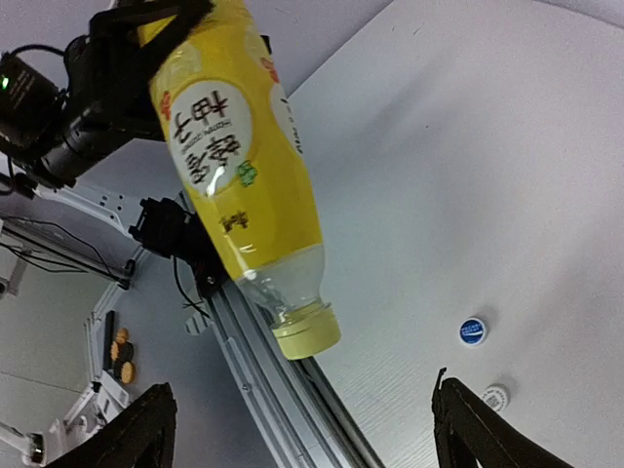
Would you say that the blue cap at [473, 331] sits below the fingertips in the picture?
no
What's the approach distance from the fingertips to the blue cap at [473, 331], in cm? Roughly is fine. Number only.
16
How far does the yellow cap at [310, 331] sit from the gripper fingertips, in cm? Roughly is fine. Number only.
5
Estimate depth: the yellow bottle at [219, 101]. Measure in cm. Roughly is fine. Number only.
14
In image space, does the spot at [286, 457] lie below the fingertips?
yes
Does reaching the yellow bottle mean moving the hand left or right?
left
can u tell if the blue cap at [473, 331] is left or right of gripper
right
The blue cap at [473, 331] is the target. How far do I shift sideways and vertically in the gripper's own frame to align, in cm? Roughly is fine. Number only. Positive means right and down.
17, 13
